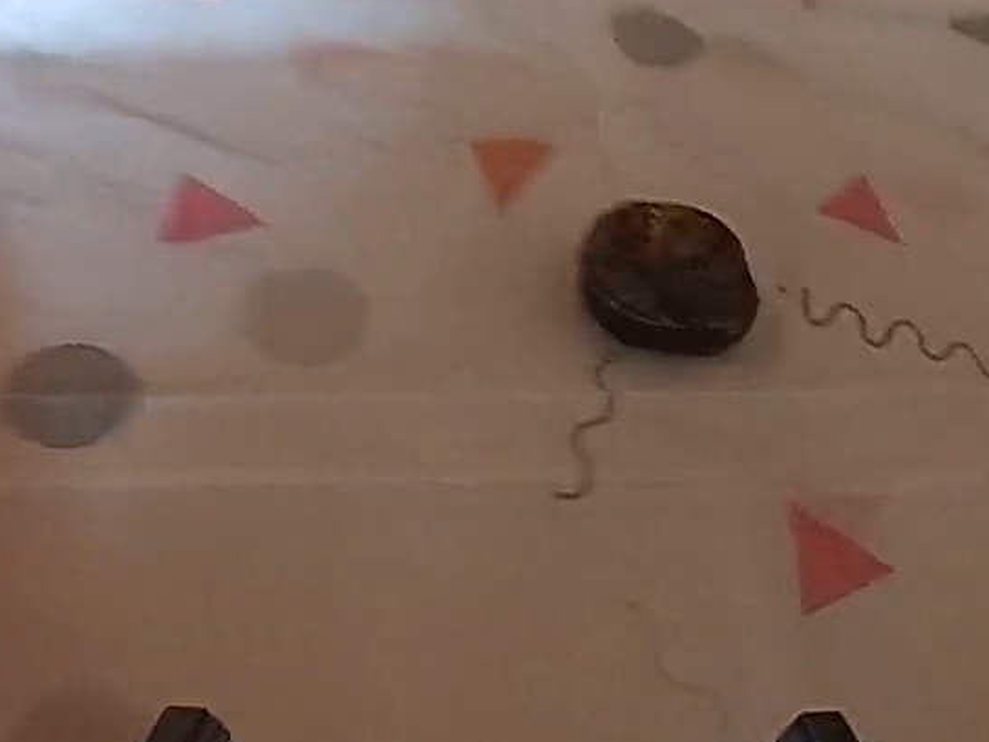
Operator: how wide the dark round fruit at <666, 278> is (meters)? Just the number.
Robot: 0.042
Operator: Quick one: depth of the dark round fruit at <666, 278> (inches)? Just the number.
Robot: 10.0
